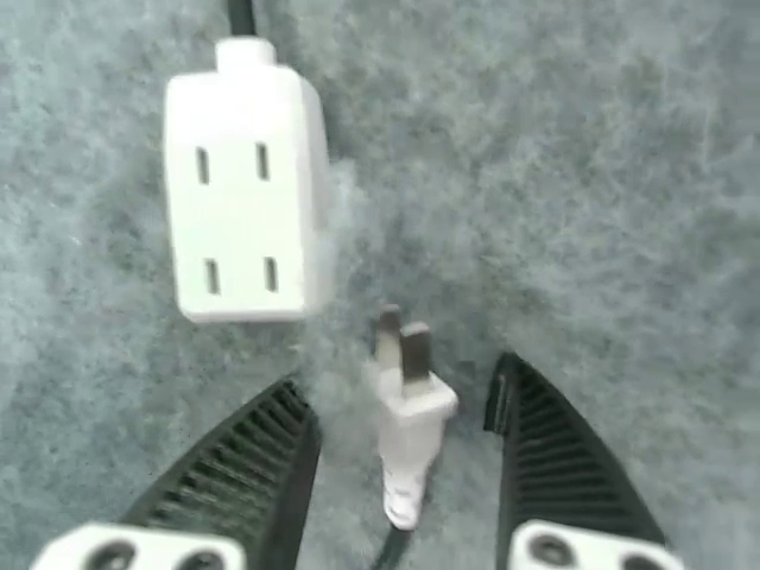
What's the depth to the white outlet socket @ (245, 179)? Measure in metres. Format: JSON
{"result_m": 0.104}

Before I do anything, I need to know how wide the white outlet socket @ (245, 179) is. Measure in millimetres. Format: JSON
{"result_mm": 32}

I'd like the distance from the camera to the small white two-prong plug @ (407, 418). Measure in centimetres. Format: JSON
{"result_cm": 11.1}

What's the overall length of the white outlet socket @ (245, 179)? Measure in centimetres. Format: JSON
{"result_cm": 5.7}

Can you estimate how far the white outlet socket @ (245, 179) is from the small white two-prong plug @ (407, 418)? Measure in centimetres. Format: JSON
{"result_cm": 5.8}

